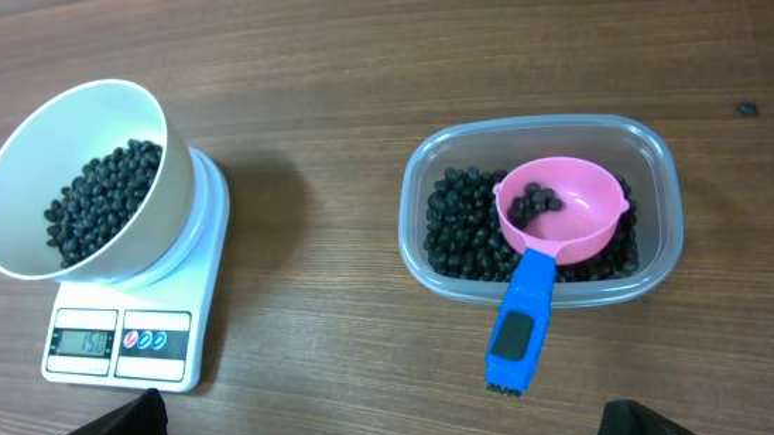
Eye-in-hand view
Which direction of camera yaw, left or right, would bring the bowl at (106, 112) closer to the middle of the image?
Answer:
left
If I drag the display straight away from the blue handle, which way does it move in the image, right or left?
Answer:
left
If both sat the same distance from one lamp, which of the bowl at (106, 112) or the blue handle would cast the larger shadow?
Answer:
the bowl
Which side of the blue handle, right or left in the camera view, faces away from the display?
Answer:
right
